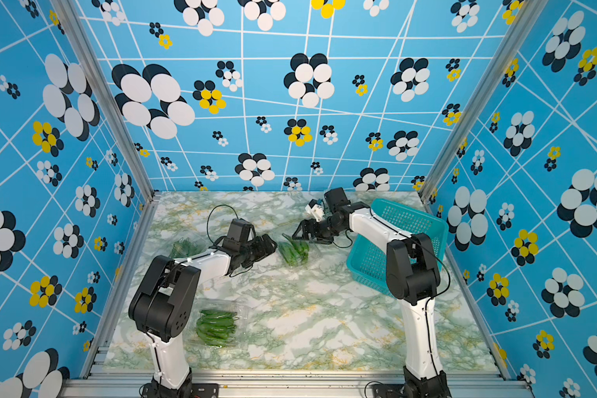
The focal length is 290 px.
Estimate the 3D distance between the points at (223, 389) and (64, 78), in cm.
94.0
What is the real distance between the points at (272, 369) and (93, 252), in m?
0.645
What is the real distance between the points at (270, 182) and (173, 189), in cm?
42.6
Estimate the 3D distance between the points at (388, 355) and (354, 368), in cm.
10.8
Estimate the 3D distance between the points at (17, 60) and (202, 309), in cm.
79.2
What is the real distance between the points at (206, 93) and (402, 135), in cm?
71.2
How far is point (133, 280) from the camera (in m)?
0.976
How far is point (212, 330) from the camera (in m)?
0.826
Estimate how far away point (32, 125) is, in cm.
67.0
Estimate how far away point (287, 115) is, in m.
0.998
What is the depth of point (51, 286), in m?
0.725
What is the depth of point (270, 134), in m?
1.056
